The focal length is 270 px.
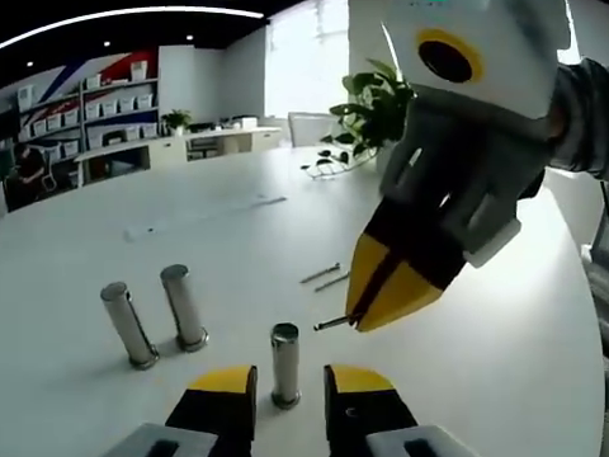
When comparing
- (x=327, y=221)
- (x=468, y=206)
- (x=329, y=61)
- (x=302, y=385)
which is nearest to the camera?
(x=468, y=206)

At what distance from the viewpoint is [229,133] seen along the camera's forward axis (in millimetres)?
3145

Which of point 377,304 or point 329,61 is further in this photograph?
point 329,61

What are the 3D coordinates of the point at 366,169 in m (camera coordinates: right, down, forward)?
(0.198, -0.190, 0.834)

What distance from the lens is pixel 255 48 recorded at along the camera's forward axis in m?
3.957

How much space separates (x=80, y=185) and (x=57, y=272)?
2704mm

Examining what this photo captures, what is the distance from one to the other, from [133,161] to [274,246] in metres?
4.873

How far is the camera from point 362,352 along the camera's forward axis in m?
0.182

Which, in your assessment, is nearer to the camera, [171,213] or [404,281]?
[404,281]

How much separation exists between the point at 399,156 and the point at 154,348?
0.206 metres

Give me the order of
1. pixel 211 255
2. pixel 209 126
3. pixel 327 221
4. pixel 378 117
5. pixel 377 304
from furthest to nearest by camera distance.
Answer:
pixel 209 126
pixel 378 117
pixel 327 221
pixel 211 255
pixel 377 304

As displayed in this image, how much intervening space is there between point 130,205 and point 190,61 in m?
5.441

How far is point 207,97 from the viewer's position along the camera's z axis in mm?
4765

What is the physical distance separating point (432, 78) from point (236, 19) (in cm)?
533.9

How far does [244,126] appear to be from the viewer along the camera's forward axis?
357.5 centimetres

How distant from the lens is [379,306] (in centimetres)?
12.3

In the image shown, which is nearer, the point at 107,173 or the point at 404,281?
the point at 404,281

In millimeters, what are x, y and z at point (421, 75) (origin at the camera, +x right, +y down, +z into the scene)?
(51, -66, 94)

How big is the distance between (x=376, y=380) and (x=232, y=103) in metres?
5.573

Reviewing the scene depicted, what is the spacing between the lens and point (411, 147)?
129 millimetres

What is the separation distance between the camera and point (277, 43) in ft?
11.806

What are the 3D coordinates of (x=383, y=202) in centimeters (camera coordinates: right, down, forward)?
(4.1, -1.4, 13.6)

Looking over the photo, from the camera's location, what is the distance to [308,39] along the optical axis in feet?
10.210
